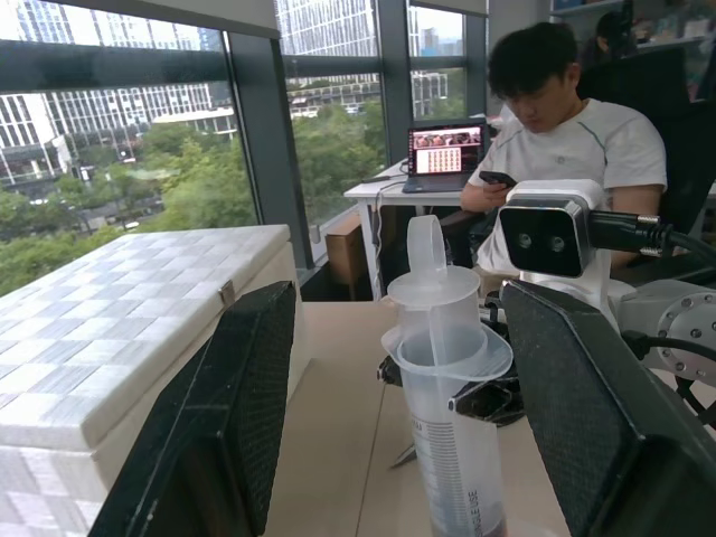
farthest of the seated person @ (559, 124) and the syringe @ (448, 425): The seated person.
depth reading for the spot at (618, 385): 6.1 centimetres.
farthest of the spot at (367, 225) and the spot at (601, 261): The spot at (367, 225).
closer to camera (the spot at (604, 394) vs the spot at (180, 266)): The spot at (604, 394).
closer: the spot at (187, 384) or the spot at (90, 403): The spot at (187, 384).
